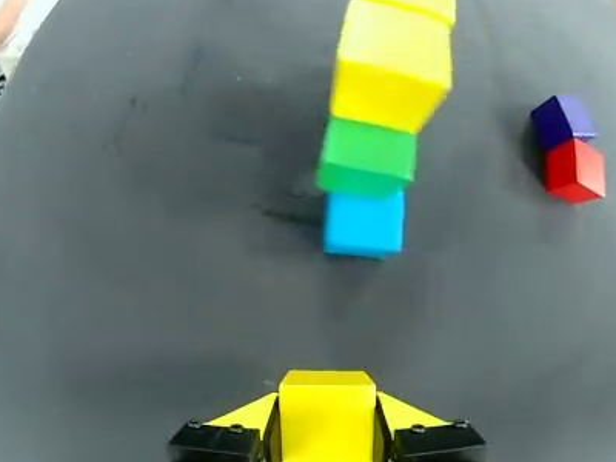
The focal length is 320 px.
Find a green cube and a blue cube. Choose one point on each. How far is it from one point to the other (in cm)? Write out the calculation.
Green cube: at (367, 159), depth ≈ 10.1 cm
Blue cube: at (364, 228), depth ≈ 13.0 cm
Gap across the image ≈ 1.9 cm
Depth gap = 13.0 - 10.1 = 2.9 cm
Distance = sqrt(gap across the image^2 + depth gap^2) = sqrt(1.9^2 + 2.9^2) = 3.5 cm
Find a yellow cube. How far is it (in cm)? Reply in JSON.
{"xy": [391, 82], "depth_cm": 7.8}
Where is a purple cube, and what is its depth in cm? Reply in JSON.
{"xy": [562, 120], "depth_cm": 14.5}
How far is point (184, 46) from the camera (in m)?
0.157
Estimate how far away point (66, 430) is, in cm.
14.2
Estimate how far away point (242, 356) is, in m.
0.154
